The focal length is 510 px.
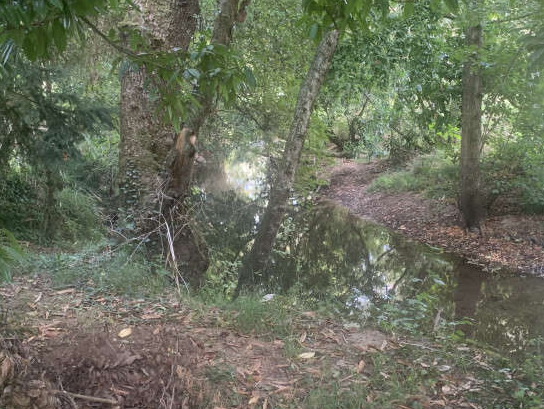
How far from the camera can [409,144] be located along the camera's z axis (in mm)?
15508

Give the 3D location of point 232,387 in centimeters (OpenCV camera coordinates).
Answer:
(-24, 113, 309)

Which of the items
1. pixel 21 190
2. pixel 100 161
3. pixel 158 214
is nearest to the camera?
pixel 158 214

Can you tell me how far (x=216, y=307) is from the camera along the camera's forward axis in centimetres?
450

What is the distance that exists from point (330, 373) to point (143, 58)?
2.32 m

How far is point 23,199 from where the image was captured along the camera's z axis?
746cm

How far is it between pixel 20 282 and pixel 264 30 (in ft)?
16.7

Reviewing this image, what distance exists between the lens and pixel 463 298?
23.0 ft

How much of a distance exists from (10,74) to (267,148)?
14.3 feet

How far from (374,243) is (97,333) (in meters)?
7.92

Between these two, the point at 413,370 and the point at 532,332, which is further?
the point at 532,332

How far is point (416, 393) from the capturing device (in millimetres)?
3319

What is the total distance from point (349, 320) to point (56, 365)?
2.76 meters

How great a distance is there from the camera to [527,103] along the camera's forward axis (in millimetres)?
10024

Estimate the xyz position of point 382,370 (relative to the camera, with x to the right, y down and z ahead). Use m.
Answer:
(0.78, 1.18, 3.56)

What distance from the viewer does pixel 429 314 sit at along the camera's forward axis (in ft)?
18.5

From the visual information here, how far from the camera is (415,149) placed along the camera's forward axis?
15762 millimetres

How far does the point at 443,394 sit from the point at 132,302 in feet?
8.37

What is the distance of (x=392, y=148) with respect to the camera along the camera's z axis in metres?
15.8

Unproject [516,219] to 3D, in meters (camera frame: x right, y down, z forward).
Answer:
(5.14, 0.32, 10.60)

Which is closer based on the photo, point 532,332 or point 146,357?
point 146,357

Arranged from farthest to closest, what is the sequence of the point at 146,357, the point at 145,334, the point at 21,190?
the point at 21,190, the point at 145,334, the point at 146,357

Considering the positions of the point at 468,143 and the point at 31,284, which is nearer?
the point at 31,284
